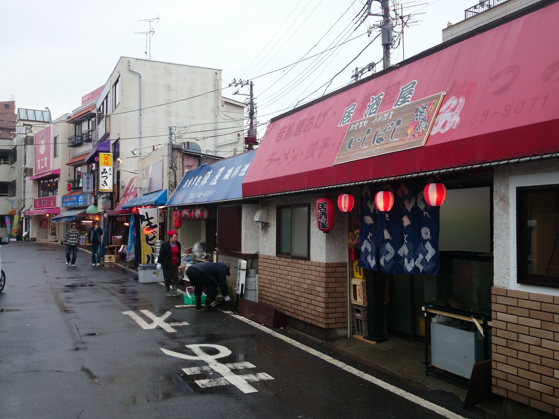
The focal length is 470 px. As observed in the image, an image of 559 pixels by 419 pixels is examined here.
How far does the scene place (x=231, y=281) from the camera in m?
13.6

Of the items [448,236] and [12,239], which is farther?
[12,239]

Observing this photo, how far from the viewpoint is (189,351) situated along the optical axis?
8.28 meters

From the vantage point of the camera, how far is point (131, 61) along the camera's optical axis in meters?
33.1

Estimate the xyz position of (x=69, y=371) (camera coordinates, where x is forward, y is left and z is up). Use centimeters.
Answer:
(716, 313, -242)

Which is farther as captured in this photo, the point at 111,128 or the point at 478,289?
the point at 111,128

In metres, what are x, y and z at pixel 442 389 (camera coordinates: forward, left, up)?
(6.24, -2.18, -2.40)

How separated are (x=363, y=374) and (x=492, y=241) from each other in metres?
2.71

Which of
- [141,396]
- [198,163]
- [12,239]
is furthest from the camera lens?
[12,239]

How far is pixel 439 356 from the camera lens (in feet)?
21.0

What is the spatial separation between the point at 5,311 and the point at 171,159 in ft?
32.0

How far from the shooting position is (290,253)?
10381 millimetres

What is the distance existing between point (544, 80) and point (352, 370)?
15.6ft

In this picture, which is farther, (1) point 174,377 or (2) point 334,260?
(2) point 334,260

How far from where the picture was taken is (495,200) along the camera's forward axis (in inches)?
215

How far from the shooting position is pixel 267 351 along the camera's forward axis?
8.22 m

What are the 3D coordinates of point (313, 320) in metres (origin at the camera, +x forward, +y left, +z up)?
(9.18, -0.66, -2.17)

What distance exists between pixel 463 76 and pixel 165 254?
35.1ft

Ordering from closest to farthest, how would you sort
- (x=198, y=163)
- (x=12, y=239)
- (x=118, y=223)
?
(x=198, y=163) → (x=118, y=223) → (x=12, y=239)

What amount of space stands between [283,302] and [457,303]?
440cm

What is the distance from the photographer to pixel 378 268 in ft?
25.6

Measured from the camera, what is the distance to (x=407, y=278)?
864 cm

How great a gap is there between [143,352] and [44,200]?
47704 mm
